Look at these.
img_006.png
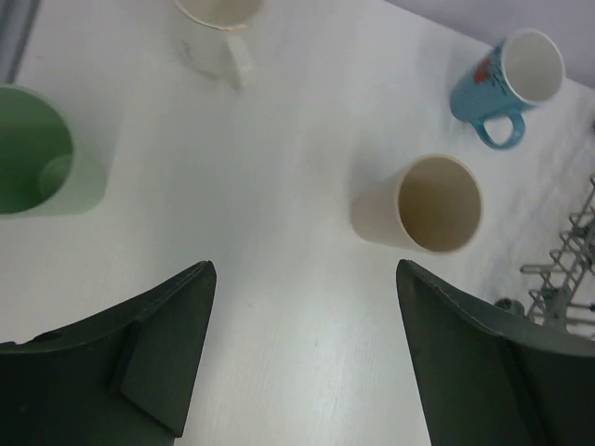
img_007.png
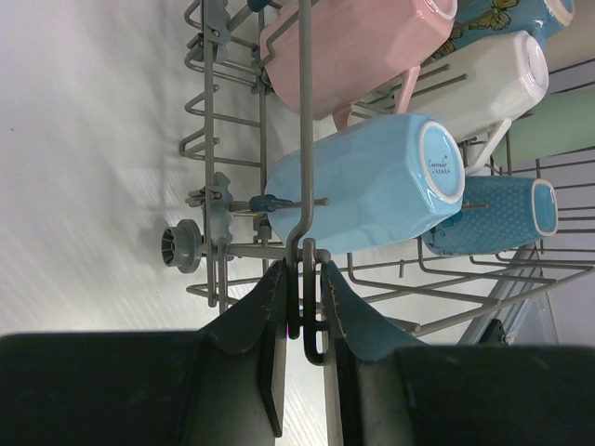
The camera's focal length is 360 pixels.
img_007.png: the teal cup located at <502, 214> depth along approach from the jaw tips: 13.1 cm.
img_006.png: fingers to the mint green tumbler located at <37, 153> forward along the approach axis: 17.0 cm.
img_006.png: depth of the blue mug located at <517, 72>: 41.9 cm.
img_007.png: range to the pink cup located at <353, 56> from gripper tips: 12.9 cm.
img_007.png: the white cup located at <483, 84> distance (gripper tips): 24.5 cm.
